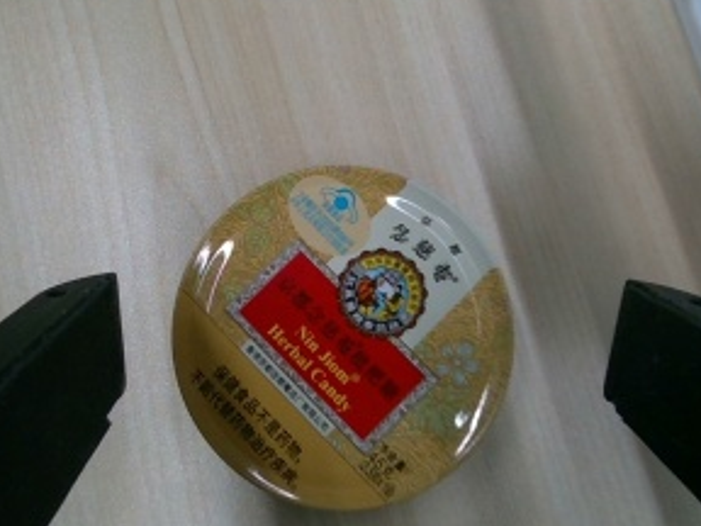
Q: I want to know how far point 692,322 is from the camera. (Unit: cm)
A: about 7.7 cm
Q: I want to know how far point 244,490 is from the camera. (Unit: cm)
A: about 12.6 cm
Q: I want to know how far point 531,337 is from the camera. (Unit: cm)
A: about 13.4 cm
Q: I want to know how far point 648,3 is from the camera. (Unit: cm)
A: about 14.4 cm
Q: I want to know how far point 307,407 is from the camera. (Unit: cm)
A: about 10.7 cm
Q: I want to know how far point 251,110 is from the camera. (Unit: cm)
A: about 13.5 cm
